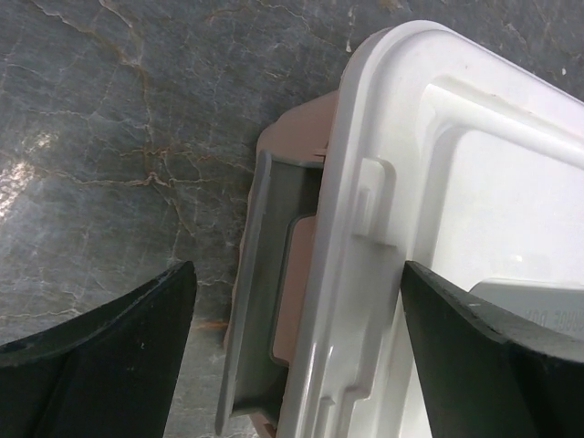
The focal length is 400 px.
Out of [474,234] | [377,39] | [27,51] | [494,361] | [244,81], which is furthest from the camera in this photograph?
[244,81]

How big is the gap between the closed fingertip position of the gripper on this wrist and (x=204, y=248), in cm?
12.9

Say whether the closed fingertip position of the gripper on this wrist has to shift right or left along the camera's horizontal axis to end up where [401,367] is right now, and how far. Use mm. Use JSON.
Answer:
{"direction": "right", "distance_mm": 38}

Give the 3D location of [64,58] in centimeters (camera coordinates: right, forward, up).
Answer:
(-12.2, 21.4, 8.6)

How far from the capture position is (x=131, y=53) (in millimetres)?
228

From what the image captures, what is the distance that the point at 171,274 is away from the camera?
0.127 meters

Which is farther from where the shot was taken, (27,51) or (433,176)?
(27,51)

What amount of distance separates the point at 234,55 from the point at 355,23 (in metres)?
0.101

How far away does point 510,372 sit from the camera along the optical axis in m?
0.069

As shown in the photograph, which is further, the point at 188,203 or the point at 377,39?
the point at 188,203

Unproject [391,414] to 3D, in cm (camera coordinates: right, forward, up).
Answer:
(3.7, 14.3, -7.2)

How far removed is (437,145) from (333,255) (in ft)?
0.185

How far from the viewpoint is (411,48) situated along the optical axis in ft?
0.419

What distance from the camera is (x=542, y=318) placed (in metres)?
0.187

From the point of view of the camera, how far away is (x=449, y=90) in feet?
0.456

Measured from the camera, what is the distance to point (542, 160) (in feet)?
0.552

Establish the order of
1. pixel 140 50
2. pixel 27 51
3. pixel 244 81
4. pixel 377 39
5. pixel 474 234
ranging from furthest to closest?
pixel 244 81
pixel 140 50
pixel 27 51
pixel 474 234
pixel 377 39

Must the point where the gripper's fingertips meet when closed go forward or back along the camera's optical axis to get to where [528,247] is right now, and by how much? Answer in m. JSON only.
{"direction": "forward", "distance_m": 0.024}

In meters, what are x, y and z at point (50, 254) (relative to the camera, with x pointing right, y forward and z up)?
(-0.135, 0.223, -0.020)

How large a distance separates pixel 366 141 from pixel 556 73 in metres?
0.412

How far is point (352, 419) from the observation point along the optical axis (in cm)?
13.4

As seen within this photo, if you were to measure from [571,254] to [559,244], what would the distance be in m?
0.013

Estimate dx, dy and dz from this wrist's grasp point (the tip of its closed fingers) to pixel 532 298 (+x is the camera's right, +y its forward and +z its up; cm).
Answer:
(11.1, 3.1, -1.8)

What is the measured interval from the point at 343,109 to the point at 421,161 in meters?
0.033

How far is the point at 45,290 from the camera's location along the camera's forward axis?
224 mm

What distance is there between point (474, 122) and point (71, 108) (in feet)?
0.672

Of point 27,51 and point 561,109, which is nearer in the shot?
point 561,109
